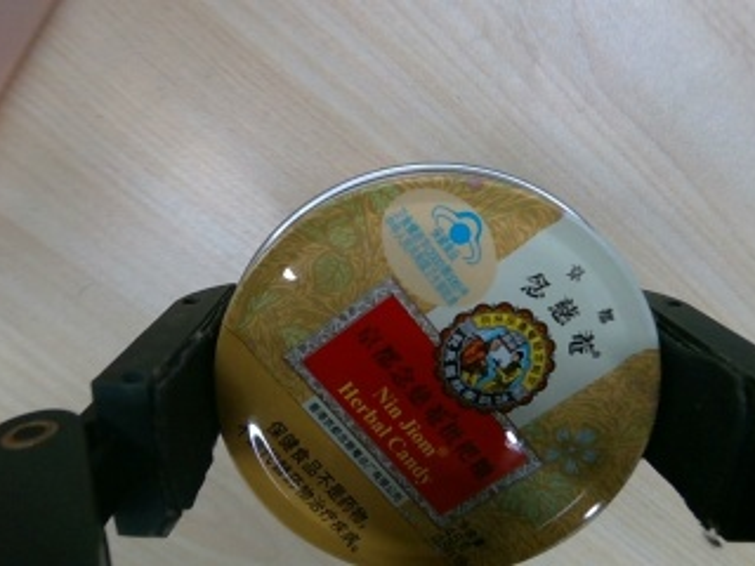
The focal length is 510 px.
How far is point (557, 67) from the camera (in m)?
0.134
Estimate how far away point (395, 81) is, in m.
0.135
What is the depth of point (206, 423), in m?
0.075
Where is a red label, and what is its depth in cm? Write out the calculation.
Position in the image: (444, 444)
Opposite edges: (374, 445), (443, 387)
Apparent span = √((443 − 374)² + (445 − 387)²) = 90 px
True span ≈ 1.3 cm
Depth = focal length × true span ÷ apparent span = 510 × 1.3 ÷ 90 = 7.4 cm
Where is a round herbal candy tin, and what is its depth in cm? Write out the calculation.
Position in the image: (437, 362)
Opposite edges: (218, 364), (657, 364)
Apparent span = 657 − 218 = 439 px
True span ≈ 6.1 cm
Depth = focal length × true span ÷ apparent span = 510 × 6.1 ÷ 439 = 7.1 cm
